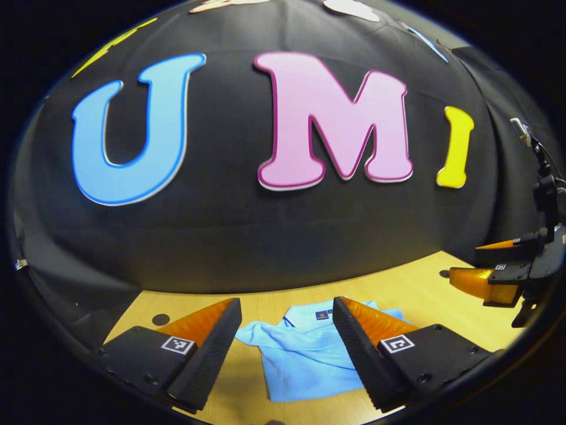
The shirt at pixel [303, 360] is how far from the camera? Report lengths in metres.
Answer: 0.241 m
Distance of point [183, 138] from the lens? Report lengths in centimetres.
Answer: 24.8 cm
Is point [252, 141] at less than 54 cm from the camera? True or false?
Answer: True
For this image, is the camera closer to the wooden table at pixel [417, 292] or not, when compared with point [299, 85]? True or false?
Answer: False
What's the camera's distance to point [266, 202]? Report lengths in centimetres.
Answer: 31.7 cm
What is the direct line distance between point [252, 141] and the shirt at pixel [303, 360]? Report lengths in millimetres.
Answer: 434 mm
